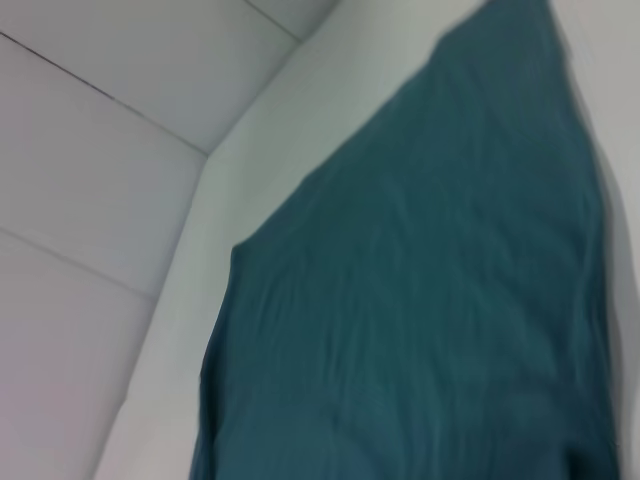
Operator: How far is the spot at pixel x=153, y=137 from where the picture was taken?
Robot: 1321mm
Operator: Is the spot at pixel x=144, y=313 or the spot at pixel x=356, y=435 the nearer one?
Robot: the spot at pixel x=356, y=435
Operator: How far does the spot at pixel x=356, y=435 sit from the spot at pixel x=150, y=340?
Robot: 720mm
Operator: Which of the spot at pixel x=528, y=323 and the spot at pixel x=150, y=340 is the camera farther from?
Robot: the spot at pixel x=150, y=340
Operator: Estimate the distance between the camera and the spot at pixel x=159, y=181.
Robot: 1293mm
Operator: how far the spot at pixel x=528, y=323 from the spot at pixel x=144, y=313
Robot: 933mm
Operator: how far away is the spot at pixel x=90, y=16 from the camera in this shot
Robot: 1119mm
